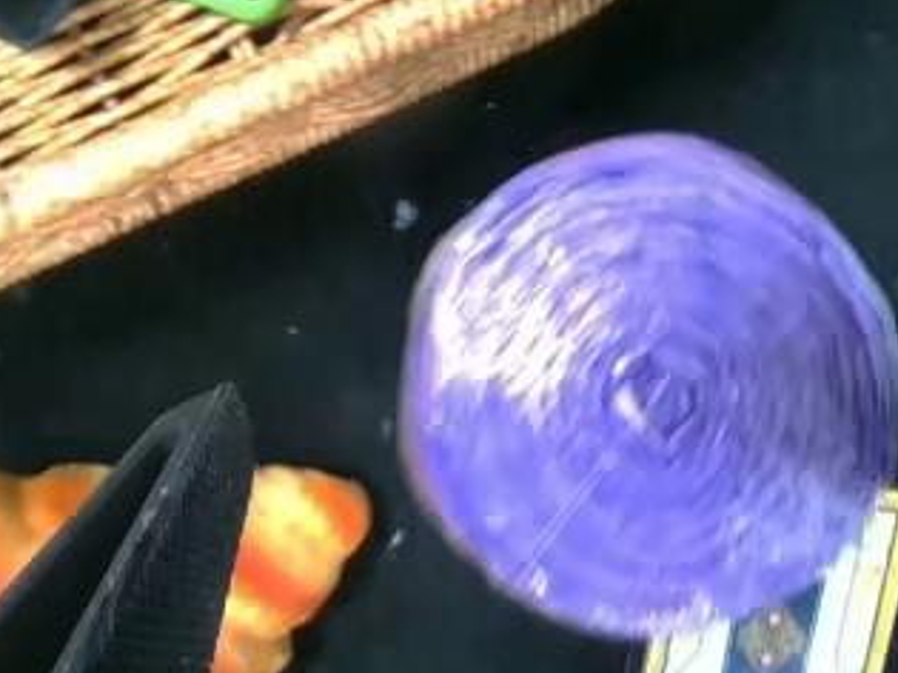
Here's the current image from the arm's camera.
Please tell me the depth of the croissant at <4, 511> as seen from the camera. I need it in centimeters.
19.2
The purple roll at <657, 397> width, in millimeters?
64
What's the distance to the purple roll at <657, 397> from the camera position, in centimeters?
11.0
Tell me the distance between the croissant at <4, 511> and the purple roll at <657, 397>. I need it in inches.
5.9
